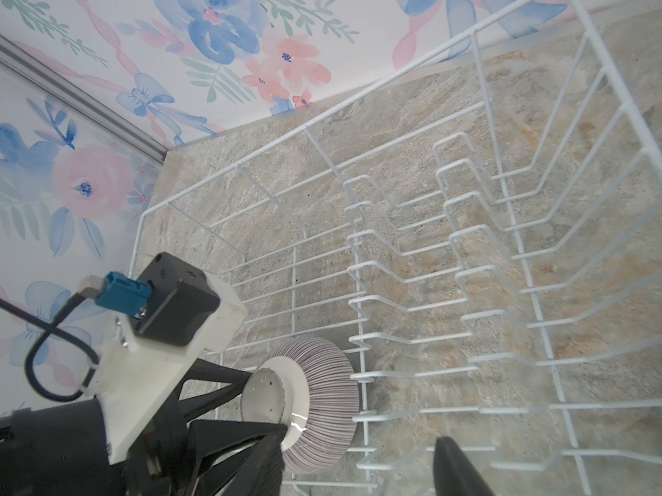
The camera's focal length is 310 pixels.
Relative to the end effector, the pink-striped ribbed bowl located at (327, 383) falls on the left.
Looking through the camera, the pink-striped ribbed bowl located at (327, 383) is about 10 in away.
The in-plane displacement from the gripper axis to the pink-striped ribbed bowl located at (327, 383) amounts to 1 in left and 4 in down.
